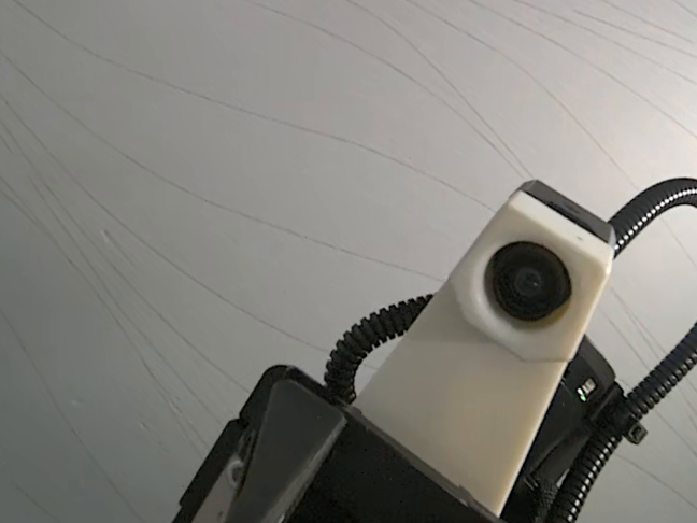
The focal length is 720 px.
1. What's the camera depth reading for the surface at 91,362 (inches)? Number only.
30.0
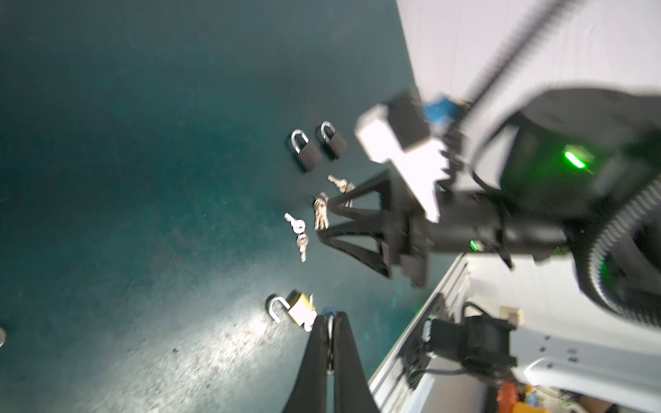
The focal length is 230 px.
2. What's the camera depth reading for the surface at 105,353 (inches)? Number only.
6.5
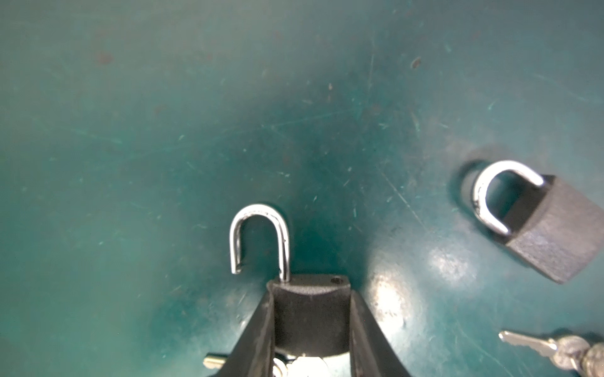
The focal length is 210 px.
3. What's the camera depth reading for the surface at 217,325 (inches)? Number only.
4.0
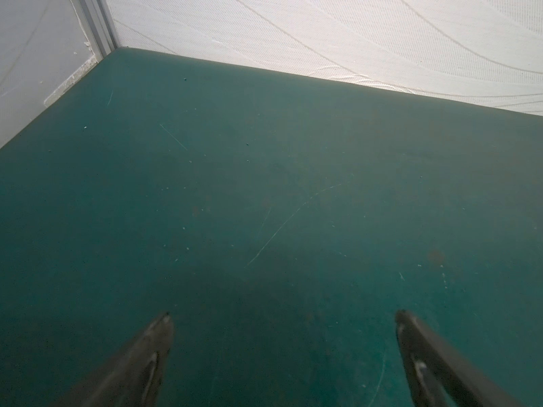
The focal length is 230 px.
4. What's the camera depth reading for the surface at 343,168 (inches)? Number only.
10.1
